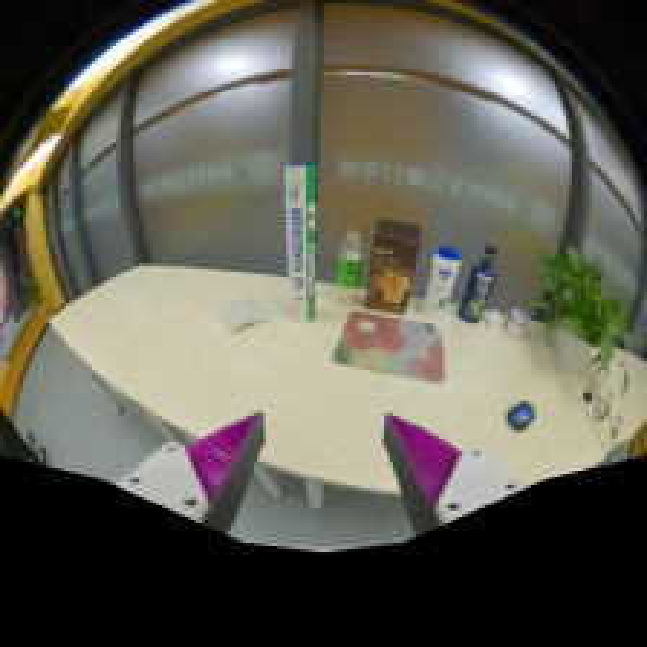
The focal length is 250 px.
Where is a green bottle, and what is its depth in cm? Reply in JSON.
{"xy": [353, 270], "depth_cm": 64.6}
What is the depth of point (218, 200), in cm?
82.7
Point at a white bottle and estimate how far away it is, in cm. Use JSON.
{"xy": [446, 278], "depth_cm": 60.6}
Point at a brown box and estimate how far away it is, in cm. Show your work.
Pixel: (394, 267)
Endpoints: (369, 262), (415, 270)
Size in pixels = sqrt((415 - 369)**2 + (270 - 262)**2) = 47 px
Real size ~ 11.9 cm
Distance = focal length * real size / size in pixels = 250 * 11.9 / 47 = 63.3 cm
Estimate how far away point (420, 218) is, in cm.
71.3
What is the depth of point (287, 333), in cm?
62.0
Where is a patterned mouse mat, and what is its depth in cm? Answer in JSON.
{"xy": [391, 348], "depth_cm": 58.0}
